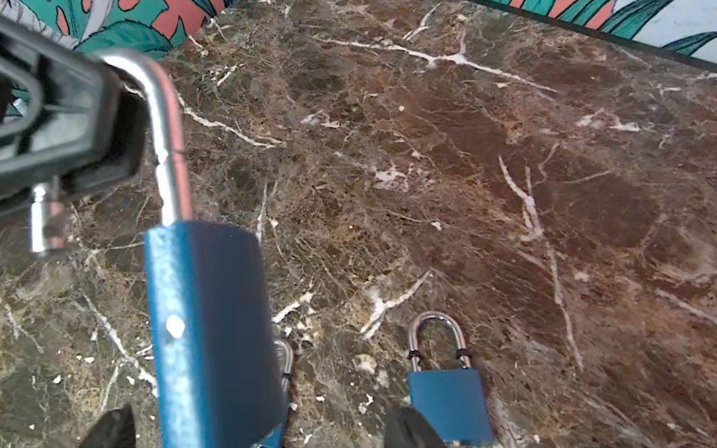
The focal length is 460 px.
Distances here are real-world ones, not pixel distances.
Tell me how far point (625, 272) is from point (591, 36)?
0.813 feet

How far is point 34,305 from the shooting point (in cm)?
40.5

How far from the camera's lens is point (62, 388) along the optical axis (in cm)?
35.9

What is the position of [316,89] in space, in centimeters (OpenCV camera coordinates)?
(-5.0, -14.5, 51.6)

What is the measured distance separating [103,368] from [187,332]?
36.7 centimetres

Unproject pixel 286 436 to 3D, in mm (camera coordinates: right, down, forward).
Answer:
(-52, 136, 328)

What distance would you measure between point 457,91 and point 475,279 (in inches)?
7.65

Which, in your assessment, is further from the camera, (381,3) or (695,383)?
(381,3)

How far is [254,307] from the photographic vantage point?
0.270 ft

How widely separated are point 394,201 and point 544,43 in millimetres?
232

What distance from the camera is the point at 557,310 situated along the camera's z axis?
359 mm

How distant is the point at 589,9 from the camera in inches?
20.54

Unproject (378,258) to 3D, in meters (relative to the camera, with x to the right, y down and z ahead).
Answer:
(0.012, 0.025, 0.393)

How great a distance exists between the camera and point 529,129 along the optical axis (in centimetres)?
44.5

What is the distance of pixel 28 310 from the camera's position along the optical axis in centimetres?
40.4

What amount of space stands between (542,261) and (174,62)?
0.501 meters

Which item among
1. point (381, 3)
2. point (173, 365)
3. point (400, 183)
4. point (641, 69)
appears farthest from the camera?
point (381, 3)

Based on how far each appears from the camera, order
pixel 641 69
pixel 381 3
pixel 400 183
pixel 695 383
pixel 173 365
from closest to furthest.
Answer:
pixel 173 365 → pixel 695 383 → pixel 400 183 → pixel 641 69 → pixel 381 3

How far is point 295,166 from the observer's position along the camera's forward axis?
45.8cm

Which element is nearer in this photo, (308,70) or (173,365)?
(173,365)

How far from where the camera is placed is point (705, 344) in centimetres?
34.0

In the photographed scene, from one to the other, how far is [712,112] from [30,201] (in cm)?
49.4
